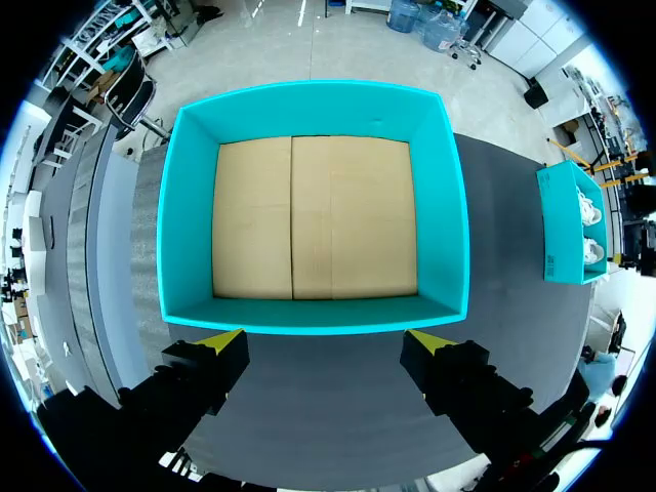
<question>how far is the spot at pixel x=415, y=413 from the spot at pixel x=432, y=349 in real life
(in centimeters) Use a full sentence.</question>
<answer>The segment joining the spot at pixel x=432, y=349 and the spot at pixel x=415, y=413 has a length of 44.1 cm.</answer>
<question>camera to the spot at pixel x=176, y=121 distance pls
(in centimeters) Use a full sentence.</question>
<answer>The distance between the lens and the spot at pixel x=176, y=121 is 21.0 cm.</answer>
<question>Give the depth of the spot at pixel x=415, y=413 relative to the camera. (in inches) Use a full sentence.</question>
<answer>The camera is separated from the spot at pixel x=415, y=413 by 13.6 in.</answer>
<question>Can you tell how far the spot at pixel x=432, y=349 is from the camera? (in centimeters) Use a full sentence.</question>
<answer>The spot at pixel x=432, y=349 sits 7.7 cm from the camera.</answer>
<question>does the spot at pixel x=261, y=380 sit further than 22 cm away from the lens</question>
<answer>Yes.</answer>
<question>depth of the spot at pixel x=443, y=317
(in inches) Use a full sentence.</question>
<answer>The spot at pixel x=443, y=317 is at a depth of 8.3 in.</answer>
